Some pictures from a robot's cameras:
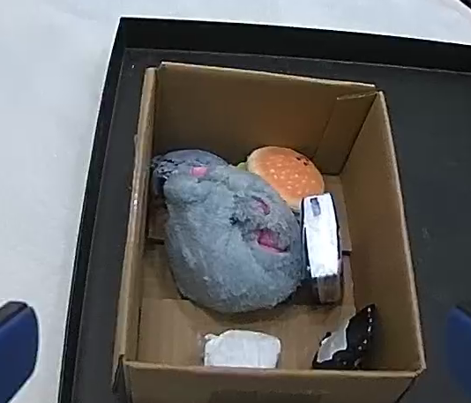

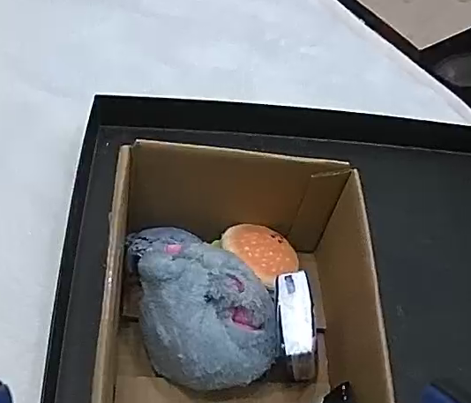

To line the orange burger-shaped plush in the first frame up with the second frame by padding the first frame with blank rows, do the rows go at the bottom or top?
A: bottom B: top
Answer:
B
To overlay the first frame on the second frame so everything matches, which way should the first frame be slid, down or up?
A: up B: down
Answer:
B
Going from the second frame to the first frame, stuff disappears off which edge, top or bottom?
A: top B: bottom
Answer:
A
